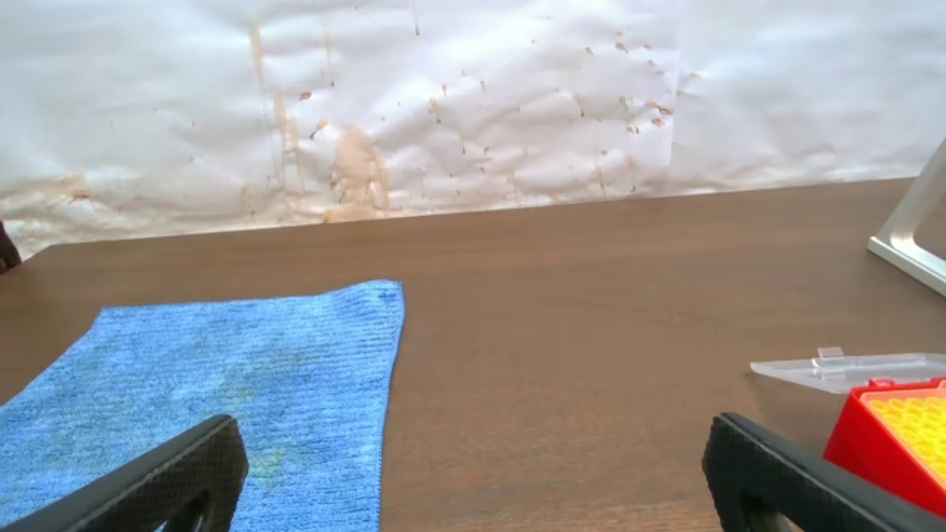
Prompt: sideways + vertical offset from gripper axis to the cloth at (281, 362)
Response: Left: 15.8cm and down: 16.1cm

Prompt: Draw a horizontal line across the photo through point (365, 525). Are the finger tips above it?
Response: Yes

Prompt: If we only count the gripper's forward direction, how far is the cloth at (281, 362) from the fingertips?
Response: 22.3cm

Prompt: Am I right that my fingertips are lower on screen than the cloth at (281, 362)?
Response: Yes

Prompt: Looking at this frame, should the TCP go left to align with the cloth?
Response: Yes

